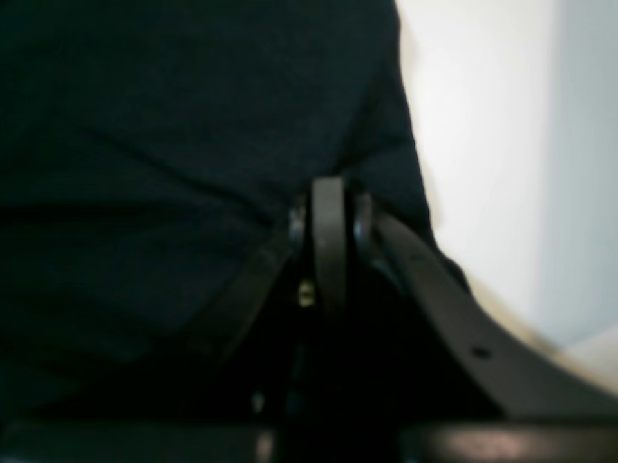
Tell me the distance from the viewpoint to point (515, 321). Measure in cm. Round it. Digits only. 12
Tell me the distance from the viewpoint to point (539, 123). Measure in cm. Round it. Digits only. 12
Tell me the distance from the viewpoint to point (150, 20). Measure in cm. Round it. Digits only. 12
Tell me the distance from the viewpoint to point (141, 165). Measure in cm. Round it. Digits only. 12
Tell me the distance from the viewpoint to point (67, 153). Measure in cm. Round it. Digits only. 12
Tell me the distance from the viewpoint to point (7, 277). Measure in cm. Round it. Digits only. 12
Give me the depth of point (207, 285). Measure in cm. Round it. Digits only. 12
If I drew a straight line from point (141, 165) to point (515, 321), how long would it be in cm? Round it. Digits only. 14
